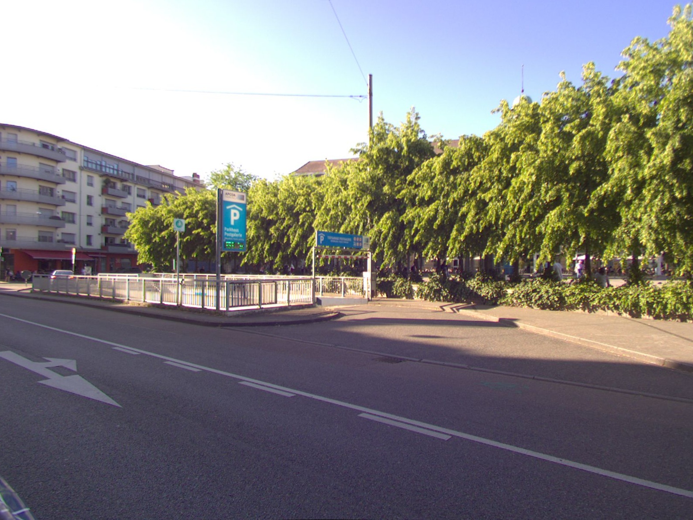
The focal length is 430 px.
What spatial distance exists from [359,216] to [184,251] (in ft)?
59.9

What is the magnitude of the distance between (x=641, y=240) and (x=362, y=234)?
38.7ft

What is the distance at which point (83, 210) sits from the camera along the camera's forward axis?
196 feet

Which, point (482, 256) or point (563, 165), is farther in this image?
point (482, 256)

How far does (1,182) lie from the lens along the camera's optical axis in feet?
164

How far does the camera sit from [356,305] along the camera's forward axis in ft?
65.0

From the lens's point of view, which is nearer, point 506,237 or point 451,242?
point 506,237

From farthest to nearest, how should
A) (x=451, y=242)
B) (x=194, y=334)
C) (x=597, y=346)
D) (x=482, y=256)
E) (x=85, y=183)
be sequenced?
(x=85, y=183) → (x=482, y=256) → (x=451, y=242) → (x=194, y=334) → (x=597, y=346)

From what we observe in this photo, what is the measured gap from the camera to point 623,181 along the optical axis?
11593 millimetres

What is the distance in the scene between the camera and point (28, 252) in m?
51.3

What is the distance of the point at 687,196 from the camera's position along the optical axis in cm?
1100

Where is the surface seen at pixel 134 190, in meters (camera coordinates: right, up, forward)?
(-34.86, 11.12, 69.48)

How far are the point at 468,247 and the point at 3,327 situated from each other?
14.9 meters

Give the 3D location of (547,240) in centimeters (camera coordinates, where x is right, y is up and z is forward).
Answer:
(641, 61, 1410)

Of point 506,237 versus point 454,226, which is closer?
point 506,237

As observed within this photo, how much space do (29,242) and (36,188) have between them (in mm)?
6663

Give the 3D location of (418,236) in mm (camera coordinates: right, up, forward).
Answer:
(2839, 899, 17319)

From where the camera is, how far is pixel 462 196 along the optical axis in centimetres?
1682

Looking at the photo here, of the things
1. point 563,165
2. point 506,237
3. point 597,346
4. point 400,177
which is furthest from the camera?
point 400,177

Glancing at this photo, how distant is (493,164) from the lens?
15.2m

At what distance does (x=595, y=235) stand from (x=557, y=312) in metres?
2.68

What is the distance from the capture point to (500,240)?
15629 mm

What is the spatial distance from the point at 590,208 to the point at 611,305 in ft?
9.64
